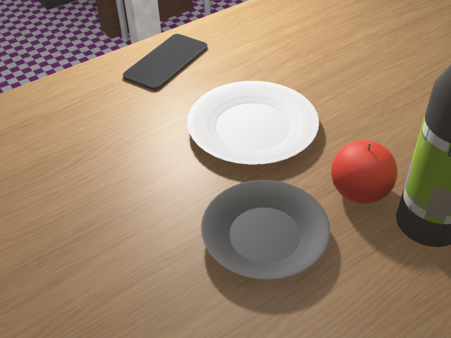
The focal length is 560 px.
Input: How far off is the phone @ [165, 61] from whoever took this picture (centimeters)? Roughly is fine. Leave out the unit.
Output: 89
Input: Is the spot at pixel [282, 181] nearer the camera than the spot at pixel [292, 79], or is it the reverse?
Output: spot at pixel [282, 181]
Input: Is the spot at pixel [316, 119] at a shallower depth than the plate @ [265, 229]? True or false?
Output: False.
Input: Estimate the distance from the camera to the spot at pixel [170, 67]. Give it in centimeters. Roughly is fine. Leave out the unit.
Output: 88
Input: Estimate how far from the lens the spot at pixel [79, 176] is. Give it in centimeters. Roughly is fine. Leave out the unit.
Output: 72
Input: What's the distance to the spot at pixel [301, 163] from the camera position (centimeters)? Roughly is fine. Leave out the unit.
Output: 73
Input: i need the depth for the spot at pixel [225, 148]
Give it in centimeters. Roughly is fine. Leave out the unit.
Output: 74
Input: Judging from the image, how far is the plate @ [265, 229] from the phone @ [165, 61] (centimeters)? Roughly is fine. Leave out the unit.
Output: 38
